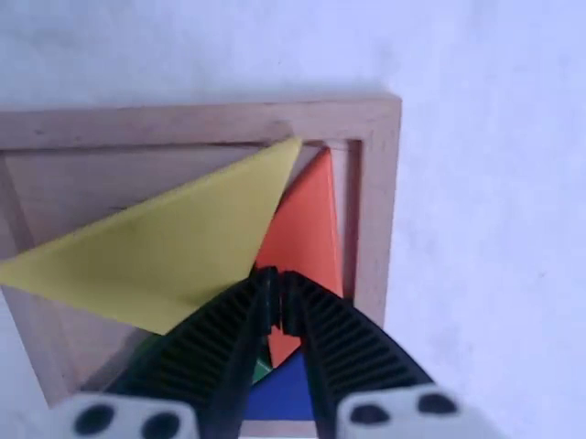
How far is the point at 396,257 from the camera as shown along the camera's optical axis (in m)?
0.13

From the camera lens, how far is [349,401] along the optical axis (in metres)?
0.07

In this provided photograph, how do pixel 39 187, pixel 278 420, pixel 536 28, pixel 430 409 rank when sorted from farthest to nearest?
pixel 278 420
pixel 39 187
pixel 536 28
pixel 430 409

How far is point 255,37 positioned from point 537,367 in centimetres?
14.2

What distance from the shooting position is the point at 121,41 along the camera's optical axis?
103mm

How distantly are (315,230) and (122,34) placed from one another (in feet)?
0.23

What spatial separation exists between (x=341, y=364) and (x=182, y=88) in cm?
7.9

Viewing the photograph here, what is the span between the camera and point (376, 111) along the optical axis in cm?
10.3

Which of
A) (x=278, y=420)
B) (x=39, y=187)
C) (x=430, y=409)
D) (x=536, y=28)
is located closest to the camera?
(x=430, y=409)

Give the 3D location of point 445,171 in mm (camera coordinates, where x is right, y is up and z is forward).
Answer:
(40, 14, 115)

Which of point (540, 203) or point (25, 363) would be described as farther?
point (25, 363)

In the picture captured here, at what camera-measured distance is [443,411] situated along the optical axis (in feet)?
0.24

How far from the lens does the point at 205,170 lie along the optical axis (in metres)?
0.12

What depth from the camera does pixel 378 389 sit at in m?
0.08

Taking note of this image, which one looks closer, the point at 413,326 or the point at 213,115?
the point at 213,115

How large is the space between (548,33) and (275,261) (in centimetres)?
9.1

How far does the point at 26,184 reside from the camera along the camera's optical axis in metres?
0.12

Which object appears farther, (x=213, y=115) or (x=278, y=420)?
(x=278, y=420)

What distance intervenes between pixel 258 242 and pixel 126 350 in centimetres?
7.1

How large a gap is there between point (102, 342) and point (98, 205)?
54 mm

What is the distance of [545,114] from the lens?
0.11 meters

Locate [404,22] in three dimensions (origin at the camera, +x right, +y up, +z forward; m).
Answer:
(0.024, 0.047, 0.099)

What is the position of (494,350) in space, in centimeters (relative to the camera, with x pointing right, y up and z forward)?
(6.6, -4.5, 14.3)
